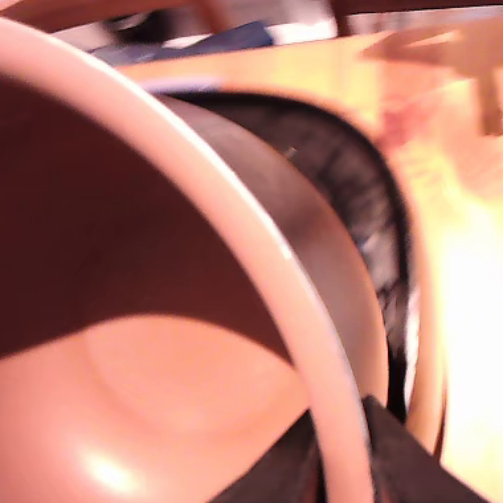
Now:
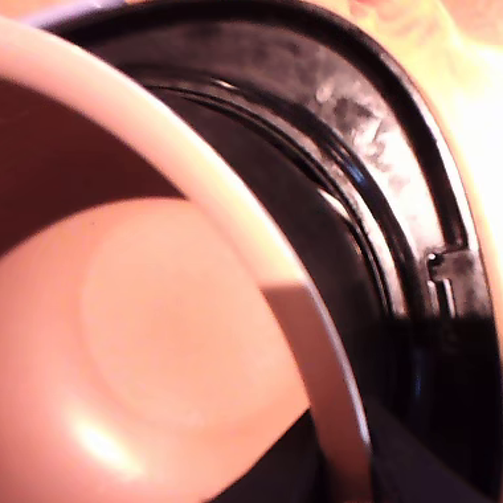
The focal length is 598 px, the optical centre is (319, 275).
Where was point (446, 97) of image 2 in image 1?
[437, 229]
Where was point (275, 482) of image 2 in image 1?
on the gripper
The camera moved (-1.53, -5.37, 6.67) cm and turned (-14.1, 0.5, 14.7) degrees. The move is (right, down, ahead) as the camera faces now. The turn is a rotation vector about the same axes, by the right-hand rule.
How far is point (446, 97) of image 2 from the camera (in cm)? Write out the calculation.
Same point in image 1: (437, 229)
Lens distortion: small
With the camera's turn undone = (437, 229) rotated by (14.1, -0.5, -14.7) degrees = (402, 47)
Shift in y = 47 − 97 = -50 px
Pixels from centre = 47 − 275 = -228 px
Depth = (focal length × move down − pixels from centre × move ahead) ÷ shift = (598 × (-5.37) − (-228) × 6.67) ÷ (-50) = (-3211.26 − (-1520.76)) ÷ (-50) = -1690.5 ÷ (-50) = 33.8 cm
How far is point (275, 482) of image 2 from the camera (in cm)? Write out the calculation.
Same point in image 1: it moves with the camera, so can't triangulate
Estimated depth ≈ 9.3 cm
